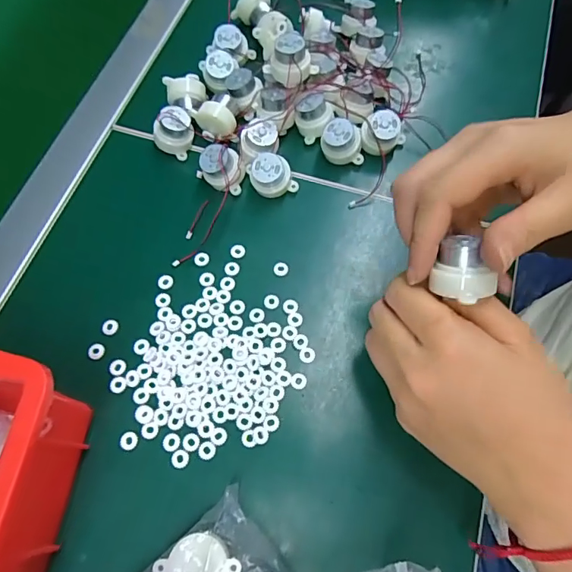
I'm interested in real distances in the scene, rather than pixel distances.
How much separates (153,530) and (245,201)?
0.772 feet

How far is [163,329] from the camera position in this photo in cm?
30.8

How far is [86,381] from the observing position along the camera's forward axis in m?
0.295

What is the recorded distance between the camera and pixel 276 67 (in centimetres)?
35.0

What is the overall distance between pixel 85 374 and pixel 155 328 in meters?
0.054

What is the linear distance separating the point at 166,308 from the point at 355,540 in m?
0.191

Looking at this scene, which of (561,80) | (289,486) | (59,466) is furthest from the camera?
(561,80)

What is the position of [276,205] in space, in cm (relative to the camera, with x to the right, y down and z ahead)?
(-0.8, -6.4, 35.1)

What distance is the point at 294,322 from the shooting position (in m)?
0.310

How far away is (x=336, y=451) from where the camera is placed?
0.281 m

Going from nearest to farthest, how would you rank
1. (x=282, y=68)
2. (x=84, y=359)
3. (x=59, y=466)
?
1. (x=59, y=466)
2. (x=84, y=359)
3. (x=282, y=68)

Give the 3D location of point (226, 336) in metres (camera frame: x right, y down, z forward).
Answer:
(-0.041, 0.035, 0.305)

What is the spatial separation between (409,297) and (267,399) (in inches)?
4.65

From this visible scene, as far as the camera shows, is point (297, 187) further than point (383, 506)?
Yes

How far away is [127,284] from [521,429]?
10.32 inches

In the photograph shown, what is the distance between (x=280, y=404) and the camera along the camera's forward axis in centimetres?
28.7

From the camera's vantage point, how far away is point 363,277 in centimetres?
32.6

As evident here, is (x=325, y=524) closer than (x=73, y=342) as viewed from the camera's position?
Yes

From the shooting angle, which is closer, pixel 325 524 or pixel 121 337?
pixel 325 524

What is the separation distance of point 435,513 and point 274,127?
11.45 inches

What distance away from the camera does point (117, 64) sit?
41.3 centimetres

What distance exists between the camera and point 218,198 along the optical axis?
0.352 m

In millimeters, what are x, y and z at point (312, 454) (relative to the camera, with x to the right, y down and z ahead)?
(17, 107, 280)
